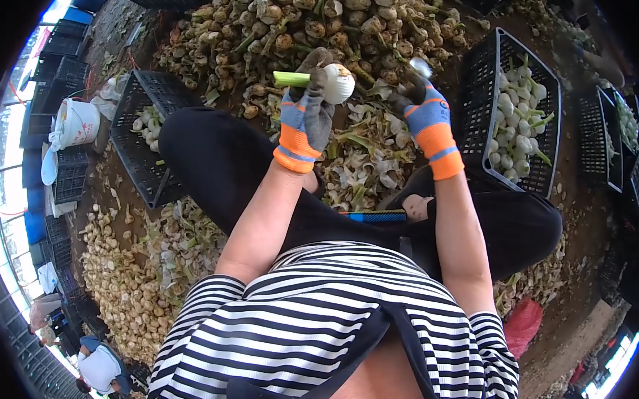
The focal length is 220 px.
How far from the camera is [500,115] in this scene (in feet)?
1.395

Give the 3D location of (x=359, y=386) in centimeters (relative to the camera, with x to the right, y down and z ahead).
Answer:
(3.0, 14.6, 12.6)

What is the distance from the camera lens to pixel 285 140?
282mm

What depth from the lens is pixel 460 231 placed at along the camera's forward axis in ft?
0.913

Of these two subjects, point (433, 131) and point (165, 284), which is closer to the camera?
point (433, 131)

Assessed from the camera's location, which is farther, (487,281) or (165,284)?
(165,284)

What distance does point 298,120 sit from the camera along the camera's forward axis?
26.0 centimetres

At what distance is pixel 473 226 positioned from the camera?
0.266 meters

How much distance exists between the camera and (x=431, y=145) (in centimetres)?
27.3

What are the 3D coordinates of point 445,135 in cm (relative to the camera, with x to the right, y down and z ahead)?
(17.3, -9.1, 26.3)

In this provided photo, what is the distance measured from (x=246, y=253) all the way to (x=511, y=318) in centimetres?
101.9

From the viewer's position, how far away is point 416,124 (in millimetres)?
276

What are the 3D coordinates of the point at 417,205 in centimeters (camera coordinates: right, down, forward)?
(23.9, 1.3, 50.9)

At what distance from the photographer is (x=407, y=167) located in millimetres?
612

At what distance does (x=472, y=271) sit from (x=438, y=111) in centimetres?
23.9

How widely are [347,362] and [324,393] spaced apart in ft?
0.097

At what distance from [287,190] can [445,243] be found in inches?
9.99

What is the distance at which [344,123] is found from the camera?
25.13 inches

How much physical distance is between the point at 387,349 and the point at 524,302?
0.949 m

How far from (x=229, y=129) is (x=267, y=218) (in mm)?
148
